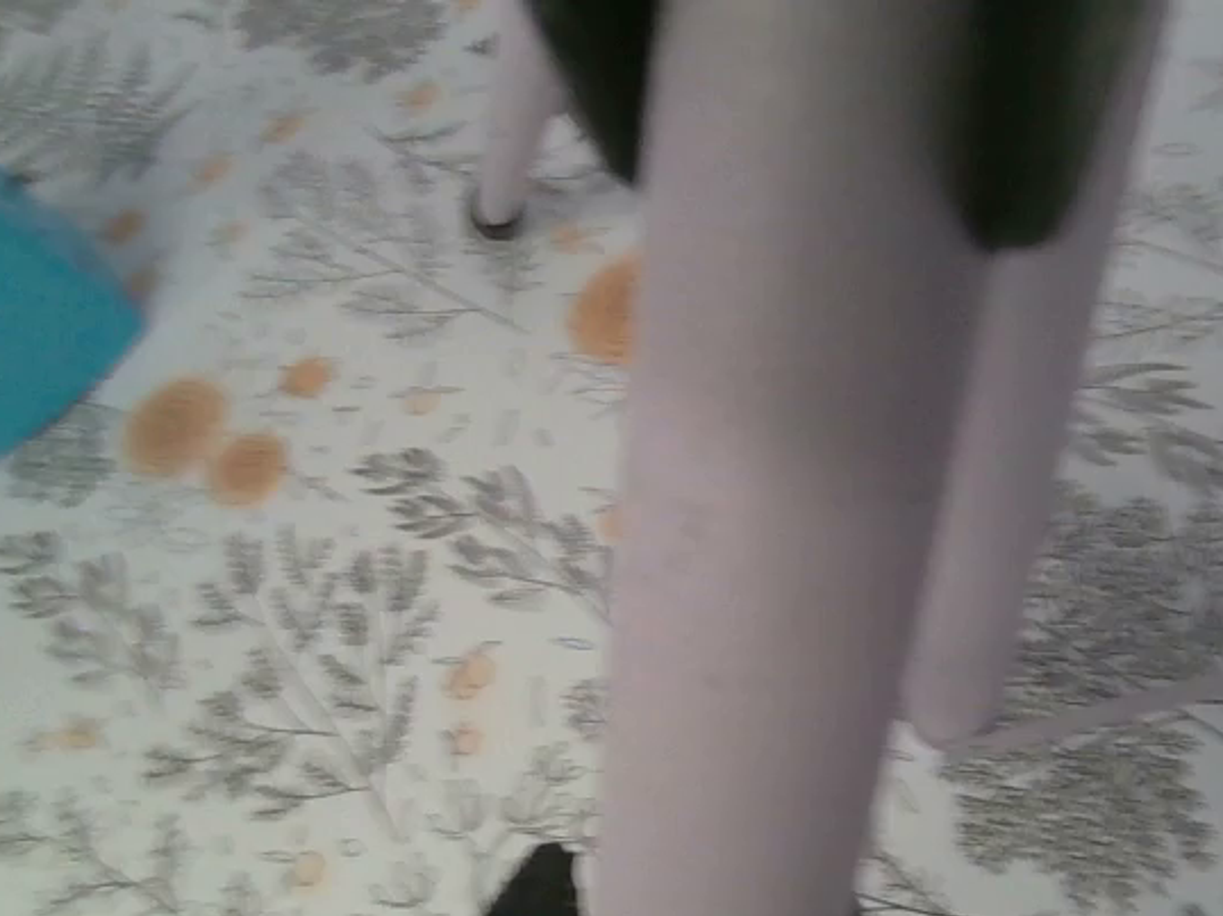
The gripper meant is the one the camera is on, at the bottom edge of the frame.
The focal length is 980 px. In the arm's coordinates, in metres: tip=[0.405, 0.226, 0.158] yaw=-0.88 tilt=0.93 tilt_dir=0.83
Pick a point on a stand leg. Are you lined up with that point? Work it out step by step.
Stand leg: at (810, 251)
Going straight down, the gripper lands at: (683, 901)
Gap right in the picture ≈ 0.020 m
Gap up in the picture ≈ 0.021 m
Picture right, in the arm's axes = (cos(yaw), sin(yaw)) = (cos(-0.88), sin(-0.88)) = (0.637, -0.771)
Picture up, in the arm's axes = (-sin(yaw), cos(yaw)) = (0.771, 0.637)
Move = gap right * picture right + gap up * picture up = 0.020 * (0.637, -0.771) + 0.021 * (0.771, 0.637) = (0.029, -0.002) m
Target = tip + move = (0.405, 0.226) + (0.029, -0.002) = (0.434, 0.224) m
Distance to move = sqrt(0.029^2 + (-0.002)^2) = 0.029 m
Lined up (within 0.02 m)? 0.029 >= 0.02, so no
